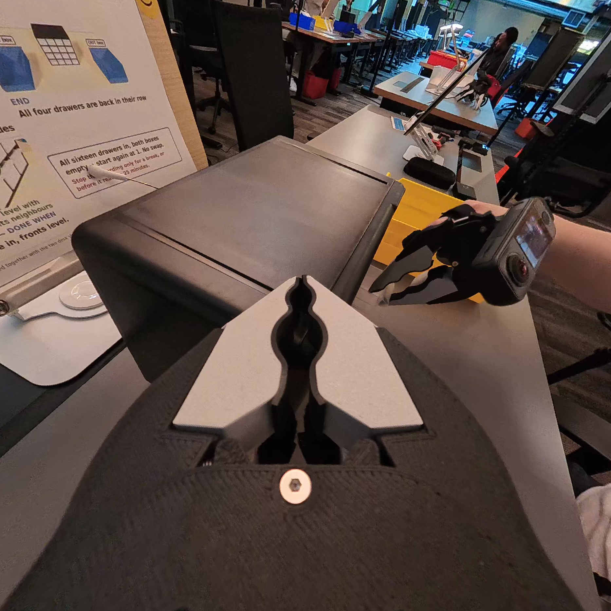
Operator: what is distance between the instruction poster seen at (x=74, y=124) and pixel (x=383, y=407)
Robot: I get 31 cm.
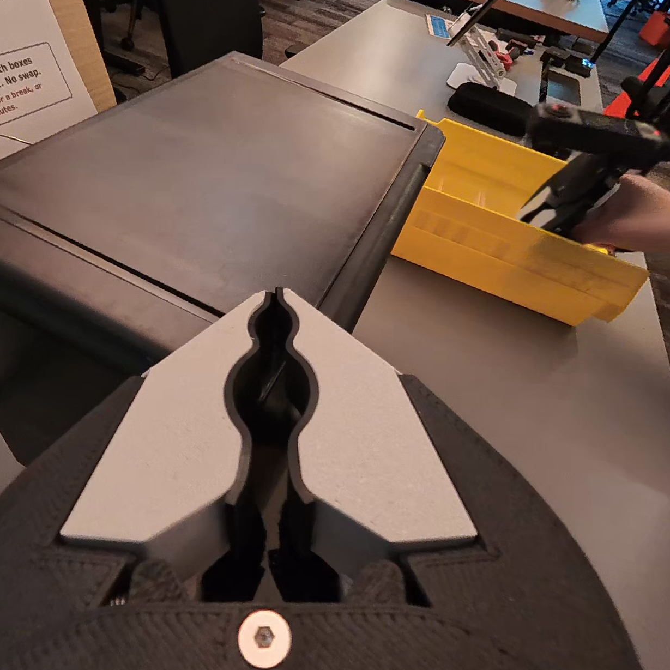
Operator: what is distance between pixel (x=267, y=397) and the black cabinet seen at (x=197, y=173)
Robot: I get 12 cm.
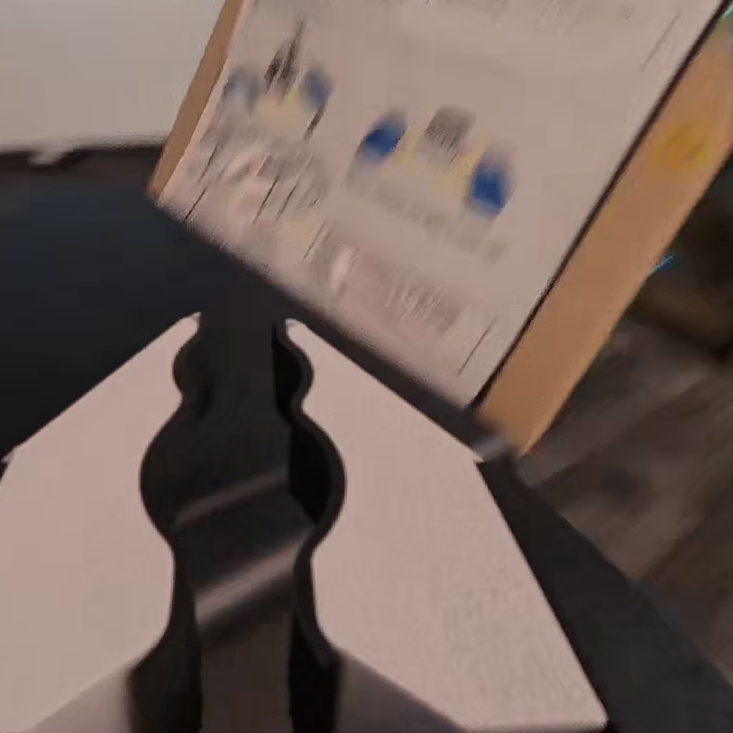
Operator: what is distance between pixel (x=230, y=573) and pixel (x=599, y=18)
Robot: I get 31 cm.
